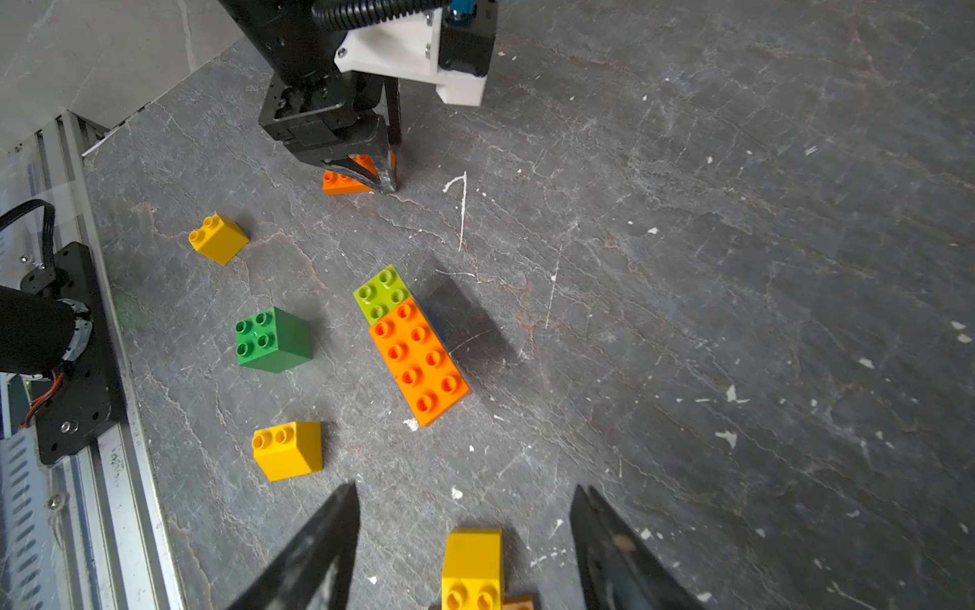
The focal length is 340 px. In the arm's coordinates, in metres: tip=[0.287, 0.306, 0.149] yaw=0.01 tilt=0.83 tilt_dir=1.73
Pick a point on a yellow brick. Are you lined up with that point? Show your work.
Yellow brick: pixel (472, 566)
Where the gripper would land, going straight down: (505, 467)
Error right in the image ≈ -0.018 m
Error up in the image ≈ -0.046 m
Image right, in the arm's axes = (cos(yaw), sin(yaw)) = (cos(0.01), sin(0.01)) = (1.000, 0.010)
Image up, in the arm's axes = (-sin(yaw), cos(yaw)) = (-0.010, 1.000)
Move = error right * image right + error up * image up = -0.018 * (1.000, 0.010) + (-0.046) * (-0.010, 1.000) = (-0.018, -0.046) m
Target = tip + move = (0.287, 0.306) + (-0.018, -0.046) = (0.269, 0.260) m
Distance to move = sqrt((-0.018)^2 + (-0.046)^2) = 0.049 m
Lined up (within 0.02 m)? 0.049 >= 0.02, so no
